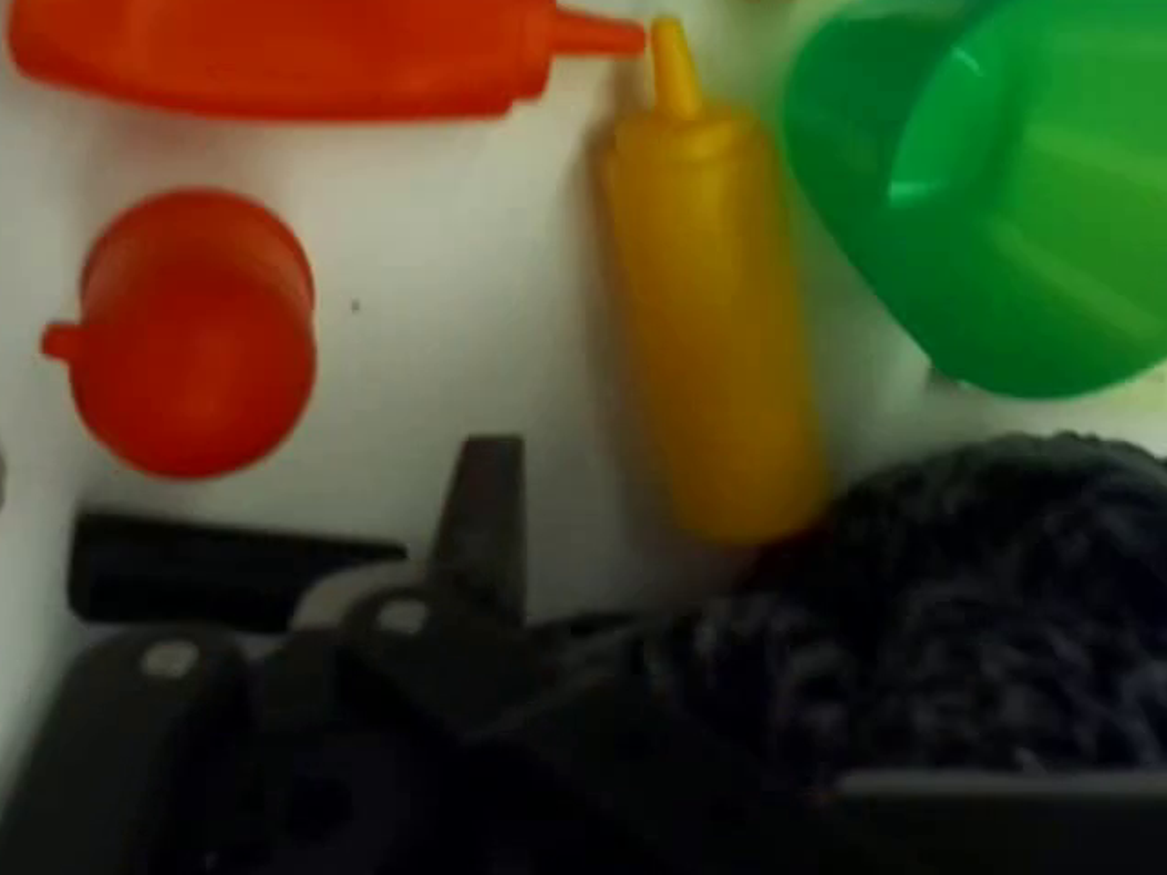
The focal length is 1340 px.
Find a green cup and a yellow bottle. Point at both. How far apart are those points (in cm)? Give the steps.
Green cup: at (1031, 106), depth ≈ 25.6 cm
Yellow bottle: at (708, 288), depth ≈ 26.9 cm
Offset across the image ≈ 7.0 cm
Depth offset = 26.9 - 25.6 = 1.3 cm
Total distance = √(offset across the image² + depth offset²) = √(7.0² + 1.3²) = 7.1 cm
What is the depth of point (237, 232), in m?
0.249
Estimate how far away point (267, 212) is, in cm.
26.3
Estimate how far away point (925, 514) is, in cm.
25.0
